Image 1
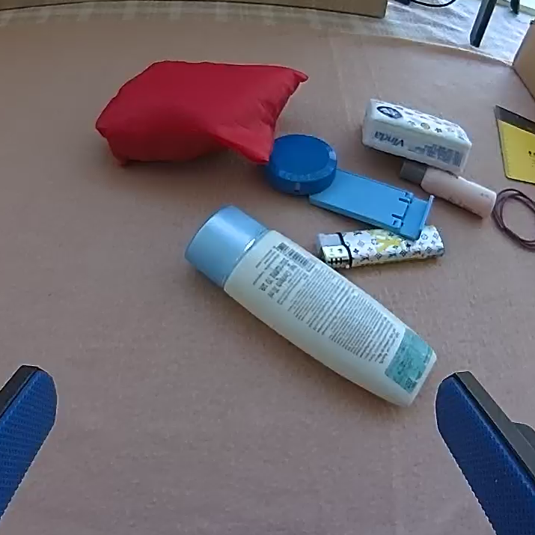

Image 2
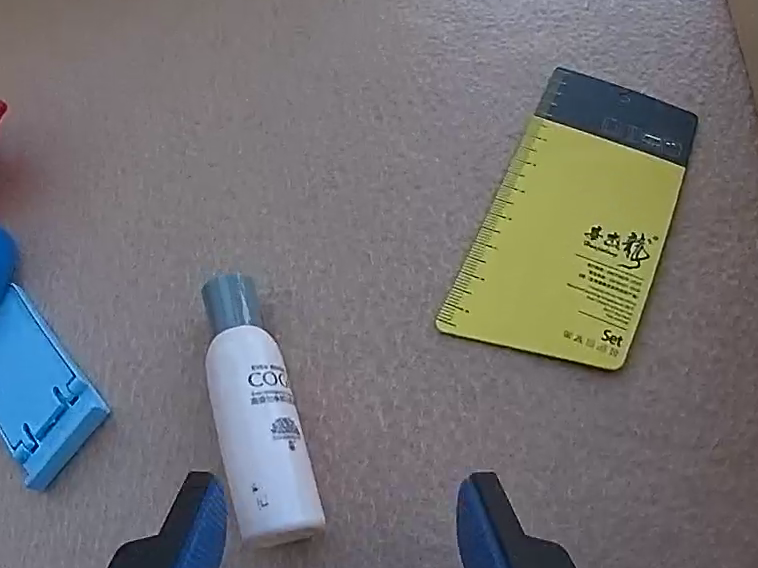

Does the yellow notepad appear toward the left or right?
right

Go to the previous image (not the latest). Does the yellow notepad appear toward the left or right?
right

